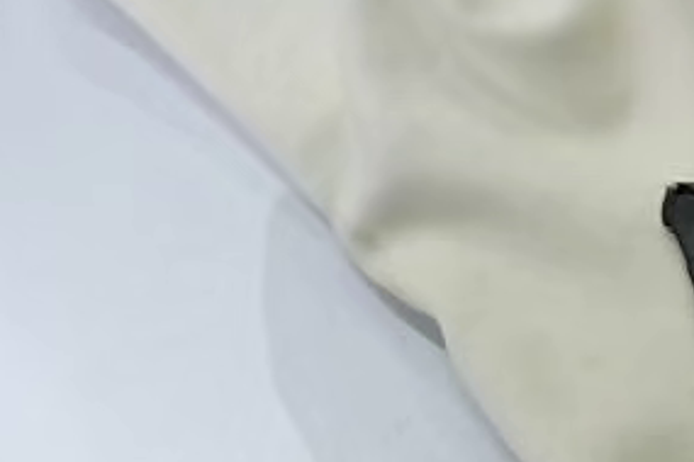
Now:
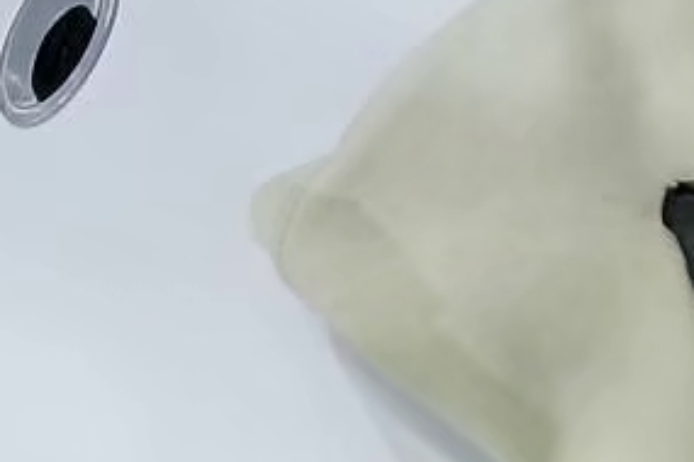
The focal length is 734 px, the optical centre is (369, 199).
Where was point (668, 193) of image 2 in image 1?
on the gripper
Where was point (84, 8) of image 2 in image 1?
out of view
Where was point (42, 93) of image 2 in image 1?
out of view
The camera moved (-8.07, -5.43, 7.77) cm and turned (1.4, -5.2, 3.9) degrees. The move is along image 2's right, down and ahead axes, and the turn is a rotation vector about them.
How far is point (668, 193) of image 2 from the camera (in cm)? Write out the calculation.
In image 1: it moves with the camera, so can't triangulate
Estimated depth ≈ 10.0 cm
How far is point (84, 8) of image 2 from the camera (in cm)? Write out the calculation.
In image 1: out of view, so can't triangulate
Estimated depth ≈ 27.0 cm
